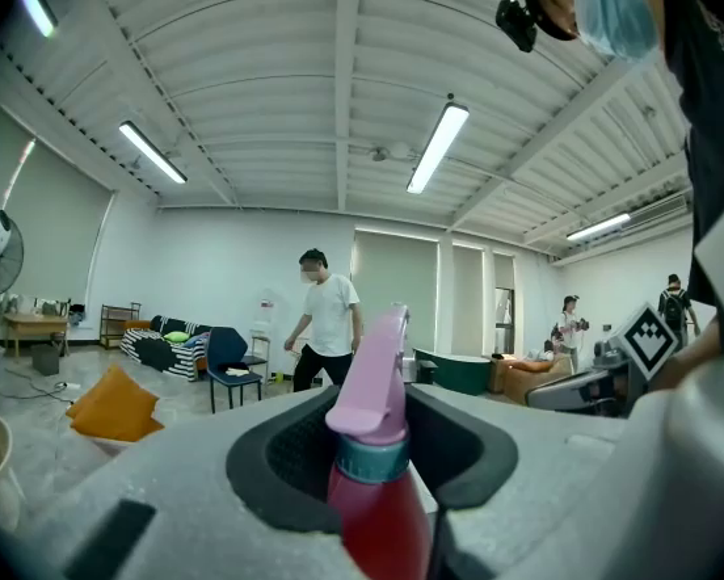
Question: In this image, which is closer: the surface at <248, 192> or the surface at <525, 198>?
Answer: surface at <525, 198>

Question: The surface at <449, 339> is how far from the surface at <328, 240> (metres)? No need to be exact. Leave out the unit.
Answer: 2.7

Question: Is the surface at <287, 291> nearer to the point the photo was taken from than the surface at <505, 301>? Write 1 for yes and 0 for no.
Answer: 1

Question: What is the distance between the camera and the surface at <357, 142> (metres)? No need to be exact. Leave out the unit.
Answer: 1.7

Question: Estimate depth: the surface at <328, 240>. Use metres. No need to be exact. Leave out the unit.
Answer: 3.3

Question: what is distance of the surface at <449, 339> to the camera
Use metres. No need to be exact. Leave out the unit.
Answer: 3.3

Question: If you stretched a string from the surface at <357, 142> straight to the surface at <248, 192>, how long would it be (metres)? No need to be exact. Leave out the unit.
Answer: 2.3

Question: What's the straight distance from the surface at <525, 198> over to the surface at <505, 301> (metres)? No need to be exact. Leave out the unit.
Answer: 2.2

